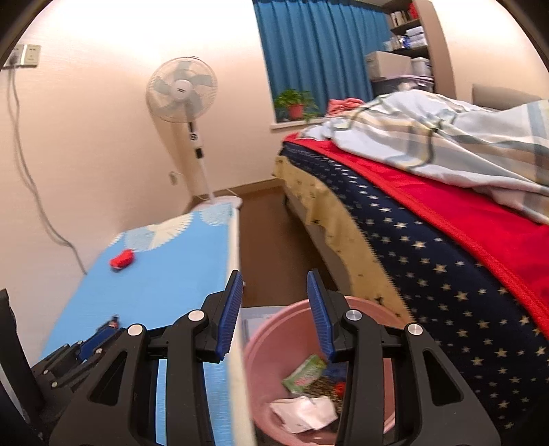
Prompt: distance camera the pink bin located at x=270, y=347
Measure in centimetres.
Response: 31.3 cm

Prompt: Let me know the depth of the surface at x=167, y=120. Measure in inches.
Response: 43.2 in

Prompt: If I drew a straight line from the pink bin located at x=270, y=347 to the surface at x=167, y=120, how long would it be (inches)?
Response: 53.1 in

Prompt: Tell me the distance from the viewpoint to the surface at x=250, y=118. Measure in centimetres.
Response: 142.6 cm

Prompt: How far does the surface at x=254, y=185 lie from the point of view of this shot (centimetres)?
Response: 166.4 cm

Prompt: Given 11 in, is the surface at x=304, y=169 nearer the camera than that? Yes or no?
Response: no

